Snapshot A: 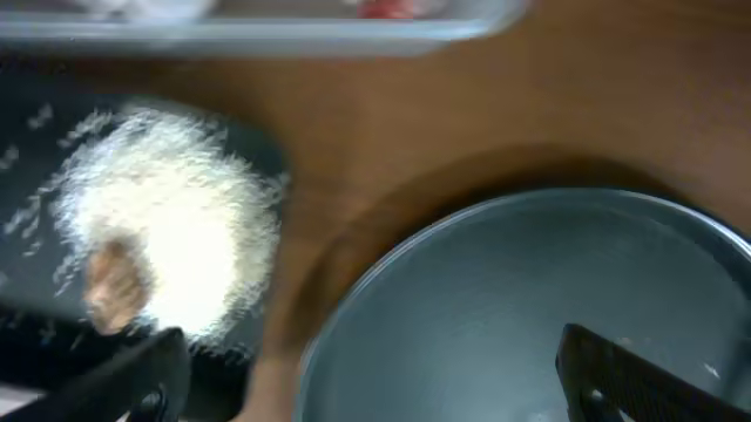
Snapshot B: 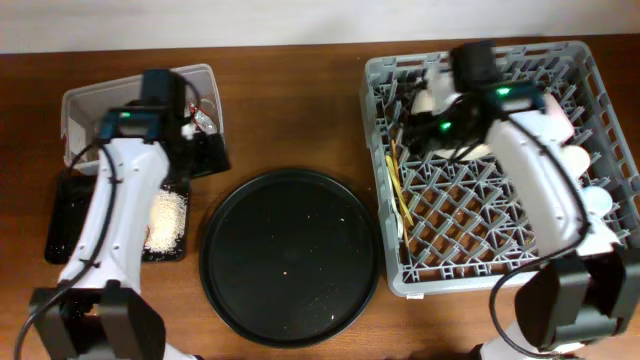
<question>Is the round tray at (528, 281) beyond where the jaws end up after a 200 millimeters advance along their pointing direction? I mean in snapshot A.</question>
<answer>No.</answer>
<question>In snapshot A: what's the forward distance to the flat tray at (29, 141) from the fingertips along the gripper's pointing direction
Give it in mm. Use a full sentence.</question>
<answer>Along the gripper's pointing direction, the flat tray at (29, 141) lies ahead of the fingertips by 153 millimeters.</answer>
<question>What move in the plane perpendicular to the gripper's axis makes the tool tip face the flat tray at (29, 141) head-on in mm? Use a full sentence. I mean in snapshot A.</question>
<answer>The planar move that aligns the end effector with the flat tray at (29, 141) is 210 millimeters left and 10 millimeters up.</answer>
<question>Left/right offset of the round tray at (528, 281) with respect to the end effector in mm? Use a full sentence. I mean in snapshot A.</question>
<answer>The side offset from the fingertips to the round tray at (528, 281) works out to 101 millimeters right.</answer>
